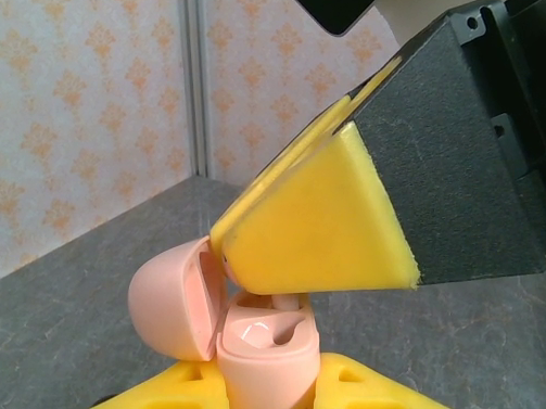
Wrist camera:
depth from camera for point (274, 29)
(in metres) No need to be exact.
0.77 m

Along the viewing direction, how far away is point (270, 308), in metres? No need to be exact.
0.10 m

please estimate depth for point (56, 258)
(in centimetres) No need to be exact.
63 cm

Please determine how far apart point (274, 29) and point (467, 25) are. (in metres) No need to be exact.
0.73 m

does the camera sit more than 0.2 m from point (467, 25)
No

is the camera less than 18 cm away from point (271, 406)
Yes

